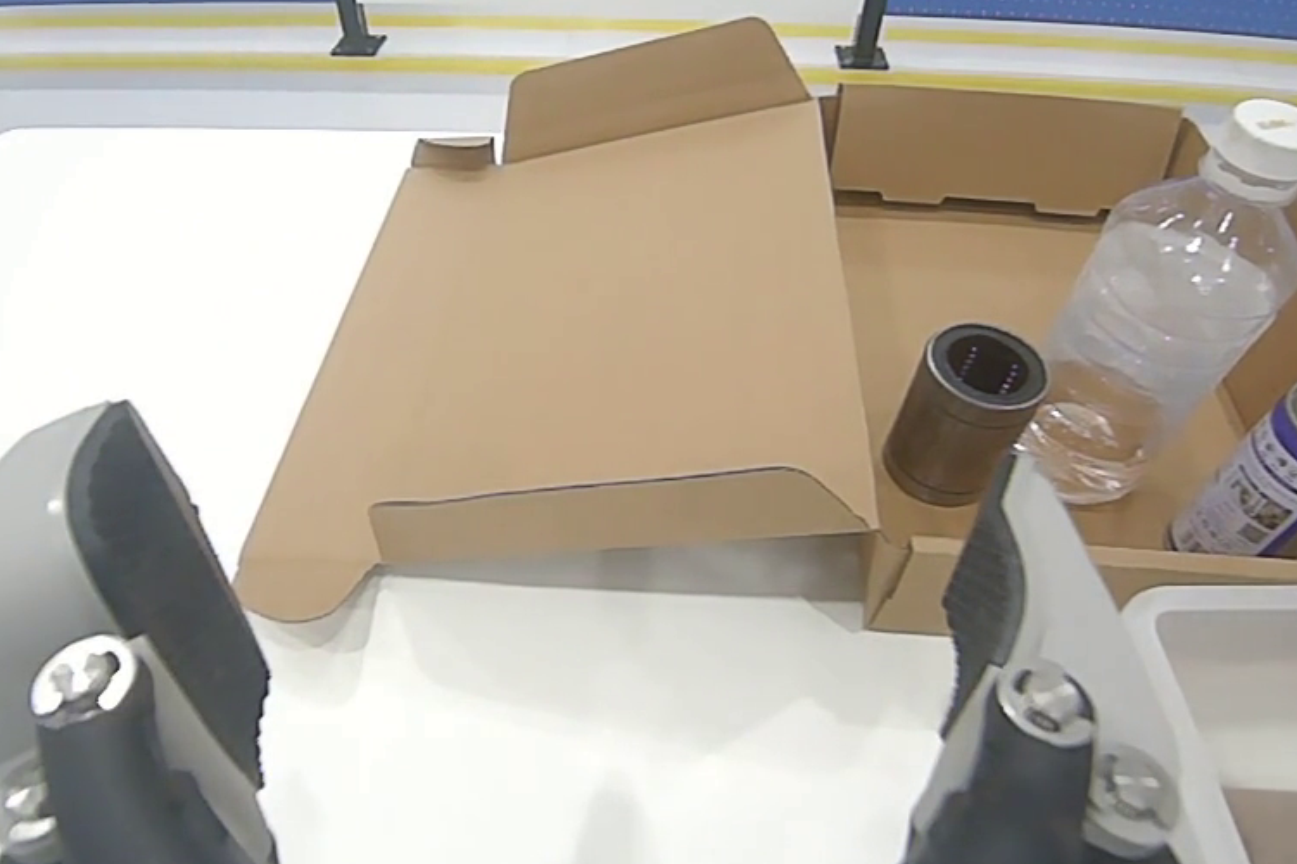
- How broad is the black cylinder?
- About 4.7 centimeters.
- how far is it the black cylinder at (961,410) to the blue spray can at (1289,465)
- My estimate is 11.6 centimeters.
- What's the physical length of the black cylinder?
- I'd put the black cylinder at 8.3 centimeters.
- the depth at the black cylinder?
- I'd estimate 33.4 centimeters.
